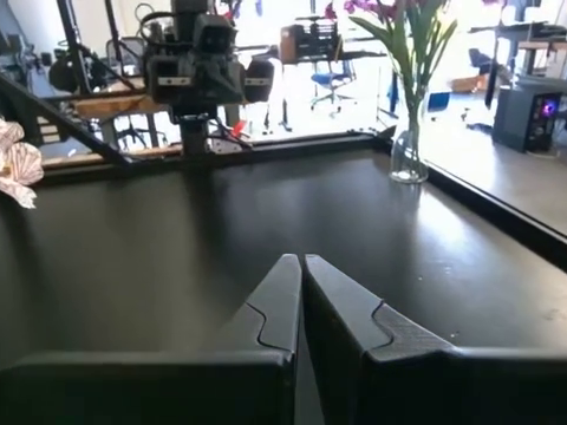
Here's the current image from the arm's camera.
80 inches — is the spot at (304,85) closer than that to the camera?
No

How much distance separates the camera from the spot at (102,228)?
20.3 inches

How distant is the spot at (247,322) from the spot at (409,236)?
16.4 inches

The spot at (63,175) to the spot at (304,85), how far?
183.1 inches

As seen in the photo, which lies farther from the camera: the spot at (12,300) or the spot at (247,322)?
The spot at (12,300)

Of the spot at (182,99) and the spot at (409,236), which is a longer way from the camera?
The spot at (182,99)

